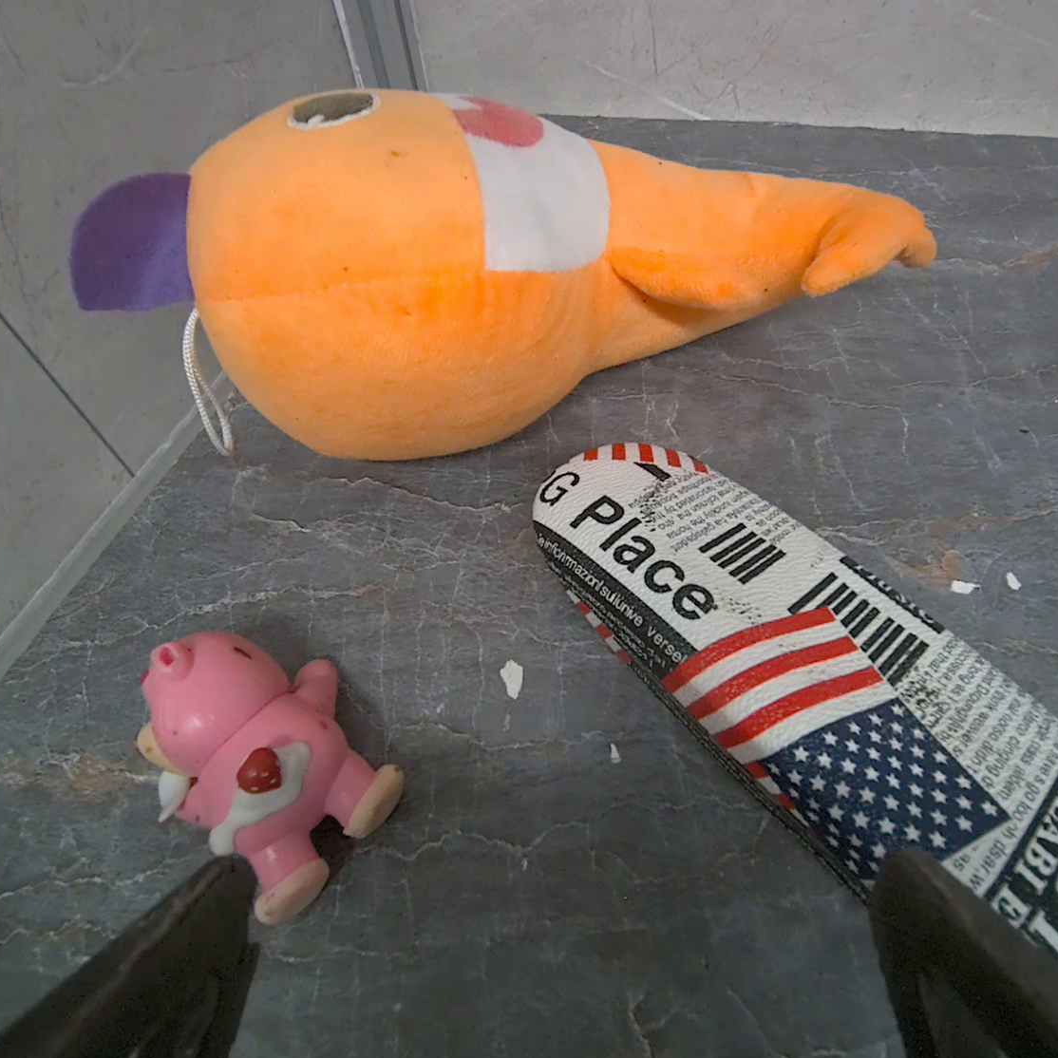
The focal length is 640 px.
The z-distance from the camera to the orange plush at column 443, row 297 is 6.0 inches.
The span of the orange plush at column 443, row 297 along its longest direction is 7.9 inches.
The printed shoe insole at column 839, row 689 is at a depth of 5.2 inches.
